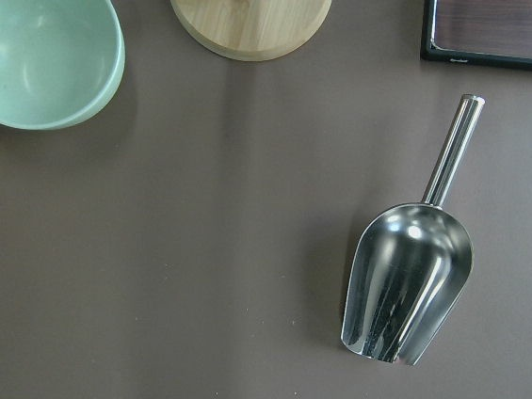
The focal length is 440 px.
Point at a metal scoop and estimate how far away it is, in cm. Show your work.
Pixel: (412, 259)
Edges: (388, 209), (472, 253)
Span in the image = √((472 − 388)² + (253 − 209)²) = 95 px
True span ≈ 8.0 cm
Distance = focal length × true span ÷ span in the image = 440 × 8.0 ÷ 95 = 37.1 cm
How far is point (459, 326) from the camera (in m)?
0.400
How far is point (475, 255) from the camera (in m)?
0.402
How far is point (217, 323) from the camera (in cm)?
39.1
